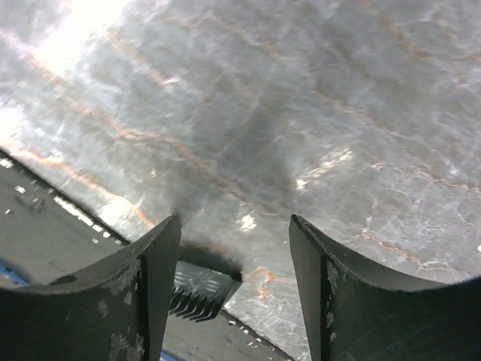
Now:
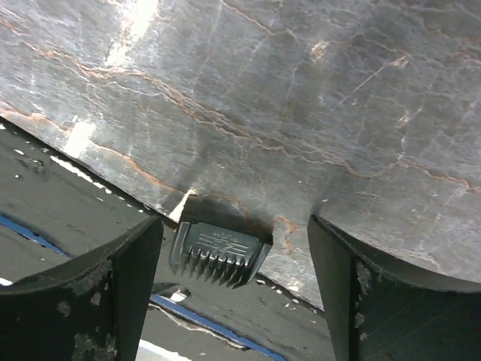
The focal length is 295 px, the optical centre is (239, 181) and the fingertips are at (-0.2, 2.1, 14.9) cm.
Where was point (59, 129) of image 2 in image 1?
[72, 175]
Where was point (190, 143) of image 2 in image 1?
[199, 202]
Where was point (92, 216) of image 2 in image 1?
[80, 256]
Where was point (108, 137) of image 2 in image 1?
[123, 188]
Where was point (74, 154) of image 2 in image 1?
[80, 198]
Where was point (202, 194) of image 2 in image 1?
[198, 245]
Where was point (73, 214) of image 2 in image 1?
[59, 253]
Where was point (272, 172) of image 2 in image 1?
[264, 233]
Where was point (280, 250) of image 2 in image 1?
[255, 295]
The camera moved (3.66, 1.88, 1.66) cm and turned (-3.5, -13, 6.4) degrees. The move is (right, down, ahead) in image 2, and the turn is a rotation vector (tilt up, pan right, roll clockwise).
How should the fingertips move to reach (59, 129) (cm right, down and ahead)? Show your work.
Match in image 1: (72, 175)
Lens distortion: small
With the camera's turn undone = (72, 175) rotated by (3.5, 13, -6.4) degrees = (151, 172)
Parallax in x = 151 - 59 = 92 px
Pixels from centre = 151 - 239 = -88 px
Depth = (focal length * move right - pixels from centre * move ahead) / parallax = (295 * 3.66 - (-88) * 1.66) / 92 = (1079.7 - (-146.08)) / 92 = 1225.78 / 92 = 13.3 cm
Right of the camera = (x - centre x) * depth / focal length = (59 - 239) * 13.3 / 295 = -8.1 cm
Down from the camera = (y - centre y) * depth / focal length = (129 - 181) * 13.3 / 295 = -2.3 cm
From the fingertips = (right, down, depth) - fingertips = (-8.1, -2.3, 13.3) - (-0.2, 2.1, 14.9) = (-7.9, -4.4, -1.6) cm
Between the fingers? no
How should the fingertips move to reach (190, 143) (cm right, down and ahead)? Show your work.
Match in image 1: (199, 202)
Lens distortion: small
With the camera's turn undone = (199, 202) rotated by (3.5, 13, -6.4) degrees = (268, 184)
Parallax in x = 268 - 190 = 78 px
Pixels from centre = 268 - 239 = 29 px
Depth = (focal length * move right - pixels from centre * move ahead) / parallax = (295 * 3.66 - 29 * 1.66) / 78 = (1079.7 - 48.14) / 78 = 1031.56 / 78 = 13.2 cm
Right of the camera = (x - centre x) * depth / focal length = (190 - 239) * 13.2 / 295 = -2.2 cm
Down from the camera = (y - centre y) * depth / focal length = (143 - 181) * 13.2 / 295 = -1.7 cm
From the fingertips = (right, down, depth) - fingertips = (-2.2, -1.7, 13.2) - (-0.2, 2.1, 14.9) = (-2.0, -3.8, -1.7) cm
Between the fingers? no
